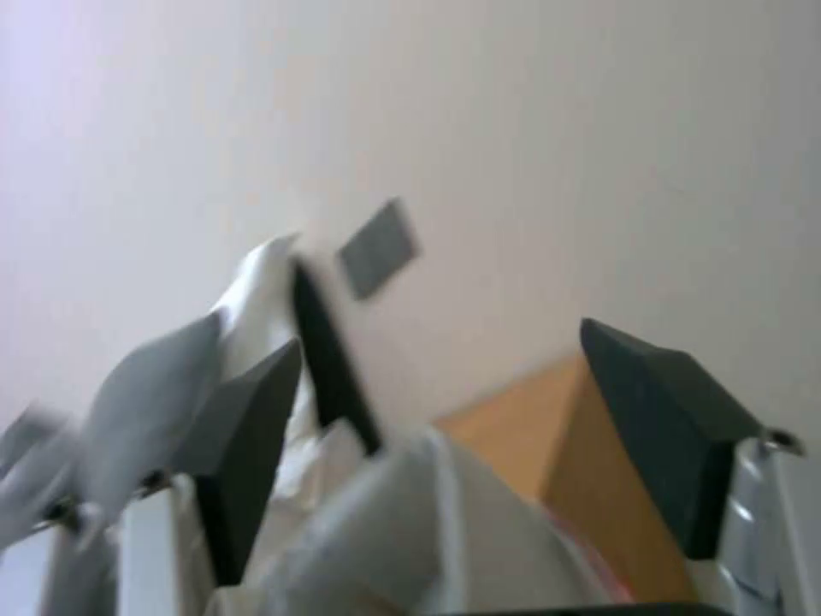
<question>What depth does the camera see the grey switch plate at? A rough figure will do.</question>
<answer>That's 83 cm.</answer>
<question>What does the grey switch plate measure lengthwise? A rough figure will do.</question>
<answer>Best guess, 16 cm.</answer>
